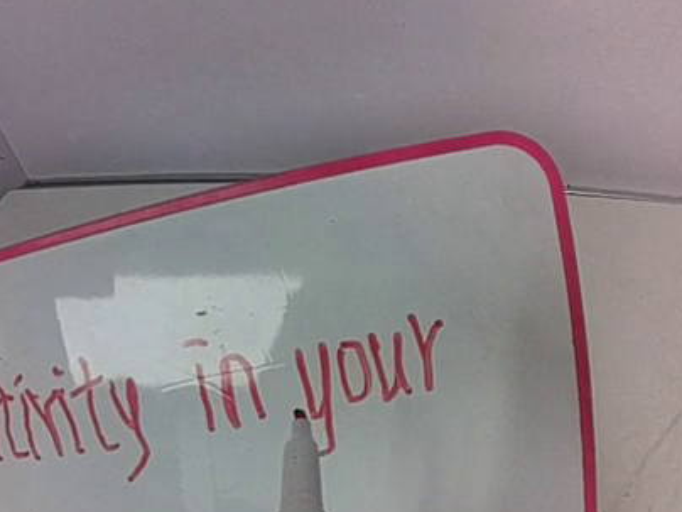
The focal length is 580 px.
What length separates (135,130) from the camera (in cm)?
76.4

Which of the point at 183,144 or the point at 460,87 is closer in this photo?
the point at 460,87

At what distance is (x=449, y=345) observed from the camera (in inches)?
8.88

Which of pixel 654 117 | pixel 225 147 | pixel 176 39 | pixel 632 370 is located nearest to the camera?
pixel 632 370

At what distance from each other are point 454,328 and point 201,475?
123 millimetres

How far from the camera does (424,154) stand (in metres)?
0.221

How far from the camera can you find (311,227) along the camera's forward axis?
0.732 ft

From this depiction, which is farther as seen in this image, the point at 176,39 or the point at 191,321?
the point at 176,39

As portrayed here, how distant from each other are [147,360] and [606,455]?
12.19 inches

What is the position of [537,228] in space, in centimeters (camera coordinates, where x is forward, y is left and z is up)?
(22.3, -7.8, 1.1)

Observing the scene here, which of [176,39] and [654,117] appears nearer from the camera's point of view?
[654,117]

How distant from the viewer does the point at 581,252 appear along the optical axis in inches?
20.00

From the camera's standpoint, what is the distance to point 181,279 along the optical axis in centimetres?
22.5

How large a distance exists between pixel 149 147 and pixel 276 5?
0.304m

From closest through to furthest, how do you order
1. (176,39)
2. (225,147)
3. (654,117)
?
(654,117), (176,39), (225,147)

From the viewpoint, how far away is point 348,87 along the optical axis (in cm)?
62.3

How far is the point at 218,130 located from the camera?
718 millimetres

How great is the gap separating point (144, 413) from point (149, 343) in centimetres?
3.1

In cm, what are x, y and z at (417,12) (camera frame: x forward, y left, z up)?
(53.8, -7.7, 24.0)

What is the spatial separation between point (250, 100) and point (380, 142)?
0.162 meters

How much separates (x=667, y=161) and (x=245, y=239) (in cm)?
51.0

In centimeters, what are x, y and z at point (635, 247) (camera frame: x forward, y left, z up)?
(49.9, -27.6, 1.2)

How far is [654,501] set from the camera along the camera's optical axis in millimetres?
324
